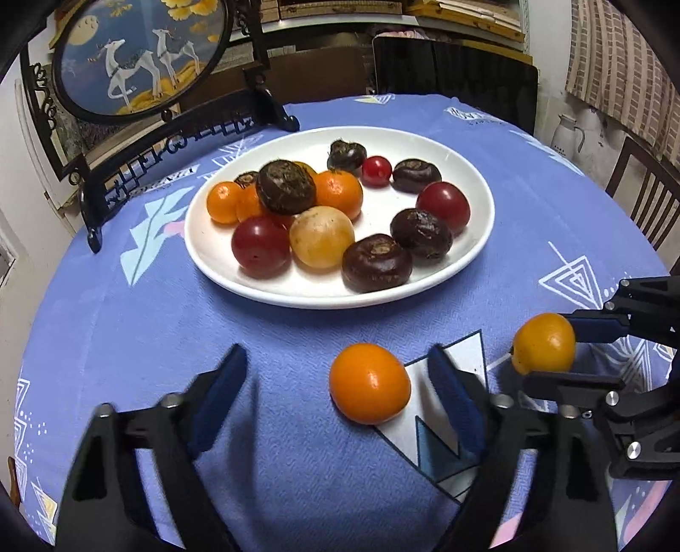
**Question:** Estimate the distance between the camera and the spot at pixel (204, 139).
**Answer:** About 0.361 m.

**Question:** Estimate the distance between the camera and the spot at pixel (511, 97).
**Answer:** About 0.870 m.

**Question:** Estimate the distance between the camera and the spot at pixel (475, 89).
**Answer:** About 1.032 m.

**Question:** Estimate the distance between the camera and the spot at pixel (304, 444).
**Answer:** About 0.111 m.

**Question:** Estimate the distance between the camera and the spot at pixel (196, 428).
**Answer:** About 0.059 m.

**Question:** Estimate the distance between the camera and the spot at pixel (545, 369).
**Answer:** About 0.088 m.

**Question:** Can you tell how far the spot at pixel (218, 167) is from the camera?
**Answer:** About 0.331 m.

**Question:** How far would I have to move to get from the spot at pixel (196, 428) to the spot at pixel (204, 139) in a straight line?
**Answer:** About 0.454 m.

